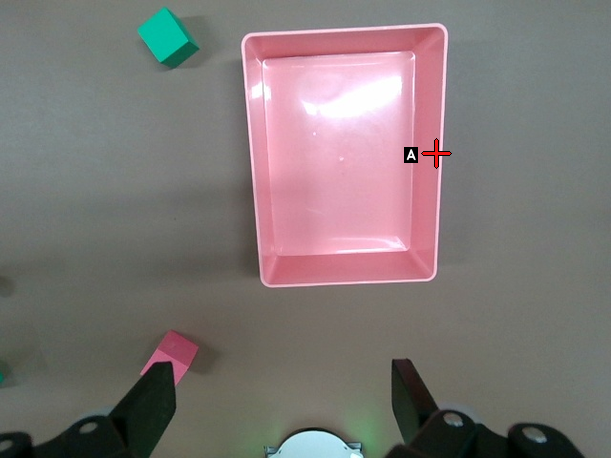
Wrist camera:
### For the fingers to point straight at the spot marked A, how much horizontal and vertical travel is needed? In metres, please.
Right: 0.178 metres; up: 0.121 metres

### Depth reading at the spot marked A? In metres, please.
0.470 metres

